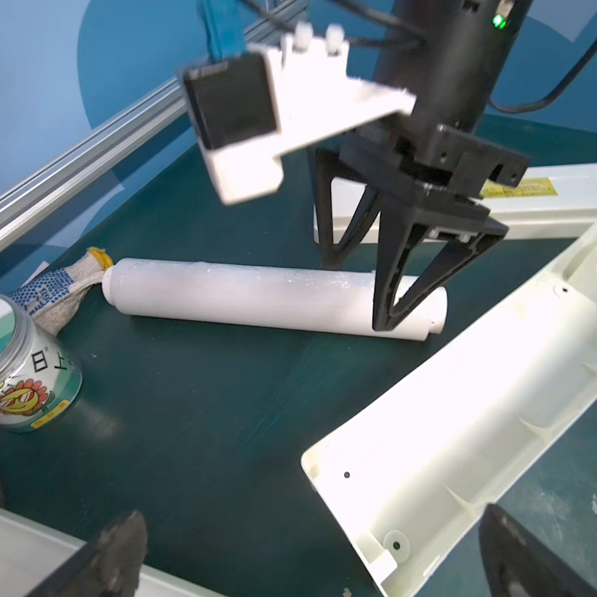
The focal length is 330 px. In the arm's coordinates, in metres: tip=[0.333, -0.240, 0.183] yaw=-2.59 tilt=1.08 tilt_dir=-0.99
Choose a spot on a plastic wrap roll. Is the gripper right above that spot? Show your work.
Plastic wrap roll: pixel (244, 295)
Spot straight below the gripper: (328, 547)
Error right in the image ≈ -0.065 m
Error up in the image ≈ 0.171 m
Image right, in the arm's axes = (cos(yaw), sin(yaw)) = (cos(-2.59), sin(-2.59)) = (-0.852, -0.524)
Image up, in the arm's axes = (-sin(yaw), cos(yaw)) = (0.524, -0.852)
Move = error right · image right + error up · image up = -0.065 · (-0.852, -0.524) + 0.171 · (0.524, -0.852) = (0.145, -0.112) m
Goal = tip + move = (0.333, -0.240) + (0.145, -0.112) = (0.478, -0.352) m
Length of the move = √(0.145² + (-0.112)²) = 0.183 m
Lined up (within 0.02 m)? 0.183 ≥ 0.02, so no
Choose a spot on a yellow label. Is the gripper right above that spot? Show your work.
Yellow label: pixel (65, 403)
Spot straight below the gripper: (328, 547)
Error right in the image ≈ -0.228 m
Error up in the image ≈ 0.103 m
Image right, in the arm's axes = (cos(yaw), sin(yaw)) = (cos(-2.59), sin(-2.59)) = (-0.852, -0.524)
Image up, in the arm's axes = (-sin(yaw), cos(yaw)) = (0.524, -0.852)
Move = error right · image right + error up · image up = -0.228 · (-0.852, -0.524) + 0.103 · (0.524, -0.852) = (0.248, 0.032) m
Goal = tip + move = (0.333, -0.240) + (0.248, 0.032) = (0.581, -0.208) m
Length of the move = √(0.248² + 0.032²) = 0.250 m
Lined up (within 0.02 m)? 0.250 ≥ 0.02, so no
